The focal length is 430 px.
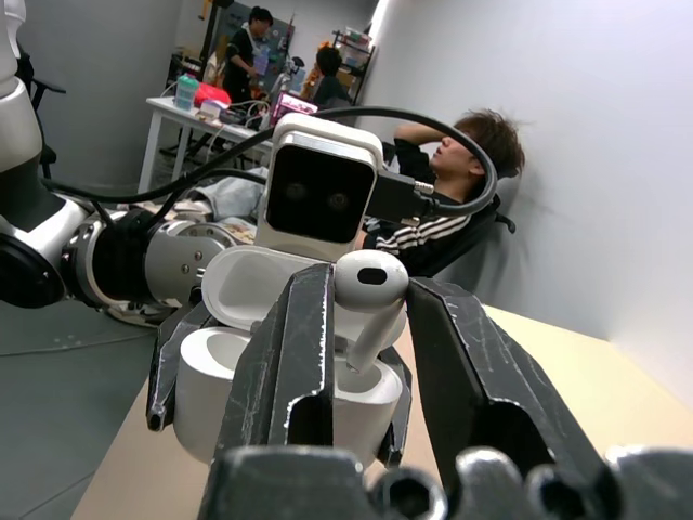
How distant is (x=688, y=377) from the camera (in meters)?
0.684

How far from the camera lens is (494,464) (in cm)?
5.1

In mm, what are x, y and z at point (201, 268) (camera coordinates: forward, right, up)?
(253, -82, -6)

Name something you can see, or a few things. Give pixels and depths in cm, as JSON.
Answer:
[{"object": "earbud", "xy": [369, 289], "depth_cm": 10.2}]

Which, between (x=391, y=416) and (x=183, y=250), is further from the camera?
(x=183, y=250)

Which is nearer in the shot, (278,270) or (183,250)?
(278,270)

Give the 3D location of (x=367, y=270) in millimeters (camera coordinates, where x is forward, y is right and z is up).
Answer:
(103, 7, -3)

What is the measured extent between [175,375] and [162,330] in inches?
1.20

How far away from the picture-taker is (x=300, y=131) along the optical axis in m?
0.164

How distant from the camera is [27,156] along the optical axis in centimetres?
25.6

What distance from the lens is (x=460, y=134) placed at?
0.251 m

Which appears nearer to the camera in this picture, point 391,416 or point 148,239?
point 391,416

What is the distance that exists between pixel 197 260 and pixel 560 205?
1.077 metres

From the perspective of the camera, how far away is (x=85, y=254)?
0.863 feet

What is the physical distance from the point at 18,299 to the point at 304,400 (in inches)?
11.80

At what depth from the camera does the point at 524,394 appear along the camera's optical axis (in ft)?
0.200

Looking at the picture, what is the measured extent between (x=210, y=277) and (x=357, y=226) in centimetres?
6.2

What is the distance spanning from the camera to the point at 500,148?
1.139m
